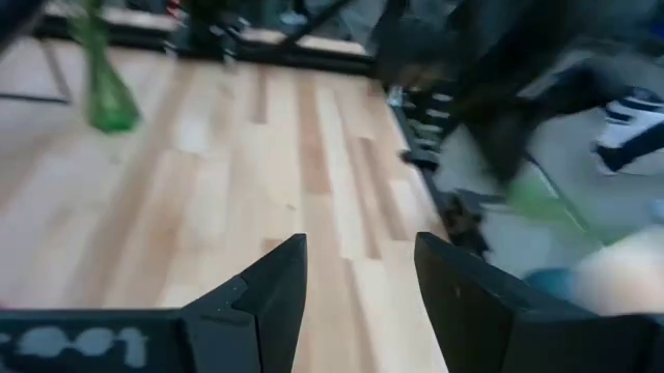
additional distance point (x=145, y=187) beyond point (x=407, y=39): 20.5 cm.
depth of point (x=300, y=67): 70.8 cm.
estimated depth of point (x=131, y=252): 33.6 cm.
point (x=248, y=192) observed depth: 42.6 cm.
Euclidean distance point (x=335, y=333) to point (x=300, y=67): 55.9 cm.
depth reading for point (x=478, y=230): 39.4 cm.
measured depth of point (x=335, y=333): 31.7 cm.
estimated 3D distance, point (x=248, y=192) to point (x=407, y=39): 28.9 cm.
